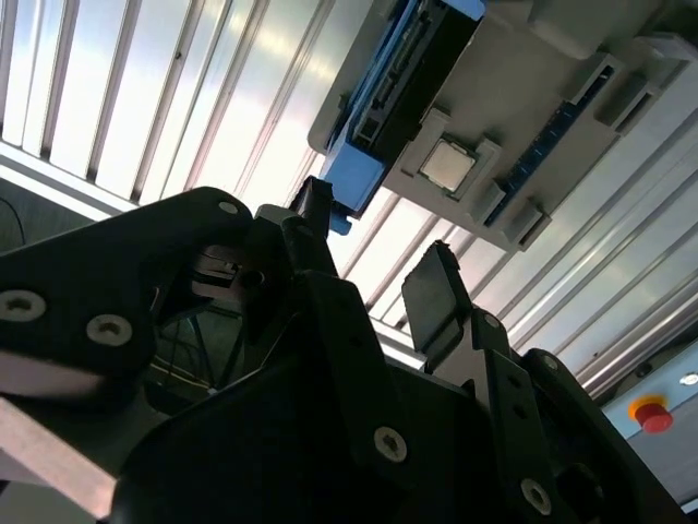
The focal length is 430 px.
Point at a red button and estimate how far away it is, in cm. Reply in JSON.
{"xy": [652, 417], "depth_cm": 41.3}
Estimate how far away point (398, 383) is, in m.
0.09
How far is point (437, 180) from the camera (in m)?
0.34
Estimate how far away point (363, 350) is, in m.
0.08
